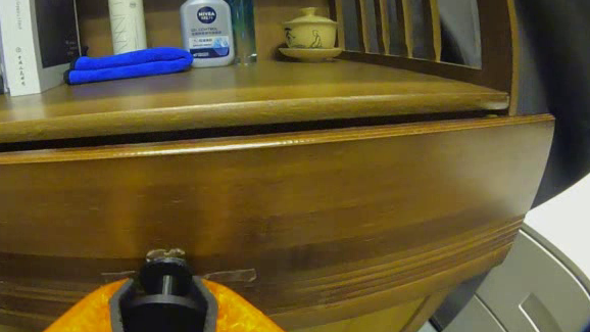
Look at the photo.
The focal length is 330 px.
[request] Give the depth of the drawer seen at 183,208 relative to the camera. Use centimetres. Round it. Tell me briefly.
[reply] Depth: 15 cm.
[request] Please identify which of the saucer seen at 311,55 and pixel 52,230 is nearest the camera. Answer in a sentence.
[reply] Pixel 52,230 is closer.
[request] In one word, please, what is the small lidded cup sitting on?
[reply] Saucer
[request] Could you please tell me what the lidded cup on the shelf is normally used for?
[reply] Brewing or drinking tea
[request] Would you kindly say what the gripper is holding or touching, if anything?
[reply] The front of a wooden drawer
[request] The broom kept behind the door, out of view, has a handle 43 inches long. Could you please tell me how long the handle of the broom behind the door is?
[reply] The broom's handle is 43 inches long.
[request] Give me the range from the camera to the white pump bottle seen at 126,9. Use centimetres. Round it. Tell me briefly.
[reply] Estimated at 33 cm.
